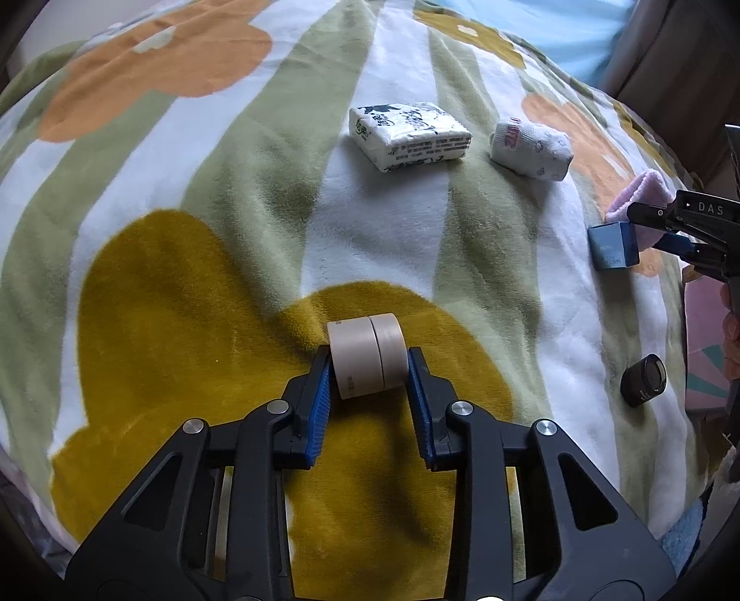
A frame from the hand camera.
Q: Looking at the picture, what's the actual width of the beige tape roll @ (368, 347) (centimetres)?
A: 2.8
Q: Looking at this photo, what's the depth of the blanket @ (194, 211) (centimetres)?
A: 11.9
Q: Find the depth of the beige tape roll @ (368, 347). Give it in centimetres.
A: 10.6
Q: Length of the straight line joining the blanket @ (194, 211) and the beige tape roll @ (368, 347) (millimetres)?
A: 106
